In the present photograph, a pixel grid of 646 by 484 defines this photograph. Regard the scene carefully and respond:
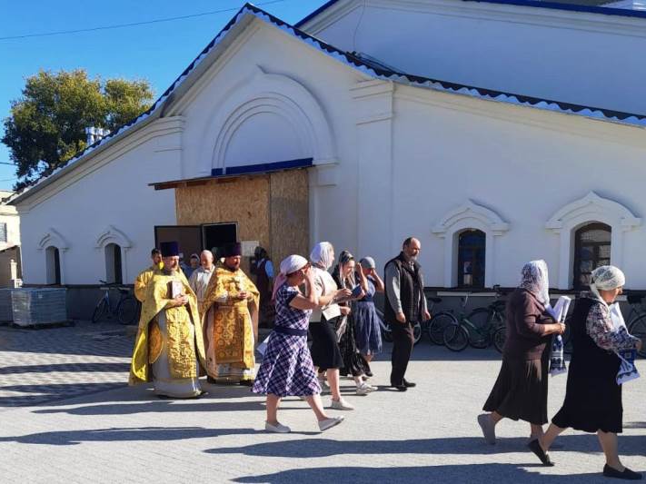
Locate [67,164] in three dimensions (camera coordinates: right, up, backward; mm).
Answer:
(-7651, 2314, -16577)

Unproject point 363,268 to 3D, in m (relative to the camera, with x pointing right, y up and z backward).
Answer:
(0.55, -0.36, -7.54)

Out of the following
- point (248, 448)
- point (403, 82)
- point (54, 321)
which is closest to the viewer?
point (248, 448)

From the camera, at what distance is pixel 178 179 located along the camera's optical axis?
1495 centimetres

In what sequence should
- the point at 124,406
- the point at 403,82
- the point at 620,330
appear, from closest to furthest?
the point at 620,330 → the point at 124,406 → the point at 403,82

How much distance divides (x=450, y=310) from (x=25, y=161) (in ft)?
83.5

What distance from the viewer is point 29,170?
29.1 m

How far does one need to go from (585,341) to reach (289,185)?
8.42 m

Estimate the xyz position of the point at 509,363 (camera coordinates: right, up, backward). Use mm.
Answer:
(1553, -1016, -4686)

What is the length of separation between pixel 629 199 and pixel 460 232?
2988 mm

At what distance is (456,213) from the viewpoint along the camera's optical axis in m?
10.8

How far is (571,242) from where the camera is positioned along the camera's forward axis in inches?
390

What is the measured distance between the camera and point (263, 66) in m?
13.5

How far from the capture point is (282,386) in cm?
524

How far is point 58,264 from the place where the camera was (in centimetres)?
1809

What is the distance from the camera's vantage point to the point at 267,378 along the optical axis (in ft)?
17.3

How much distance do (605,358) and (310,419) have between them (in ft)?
9.63

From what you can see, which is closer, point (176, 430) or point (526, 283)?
point (526, 283)

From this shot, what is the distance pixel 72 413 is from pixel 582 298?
541 centimetres

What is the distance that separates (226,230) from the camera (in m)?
12.7

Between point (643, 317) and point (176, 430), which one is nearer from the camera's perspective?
point (176, 430)

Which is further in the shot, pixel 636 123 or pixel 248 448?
pixel 636 123

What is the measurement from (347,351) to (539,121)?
231 inches
